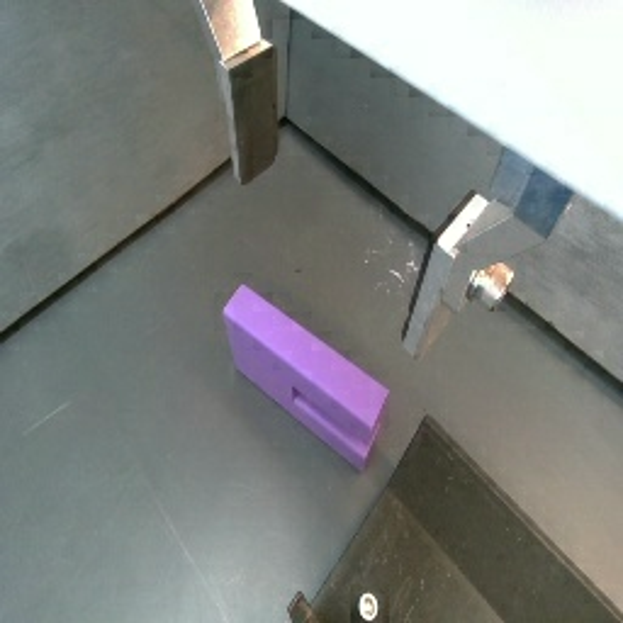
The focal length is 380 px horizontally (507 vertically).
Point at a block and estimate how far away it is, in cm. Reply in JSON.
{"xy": [332, 397], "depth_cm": 20.0}
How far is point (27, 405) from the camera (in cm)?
25.7
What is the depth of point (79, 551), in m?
0.216
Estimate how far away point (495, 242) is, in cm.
9.9
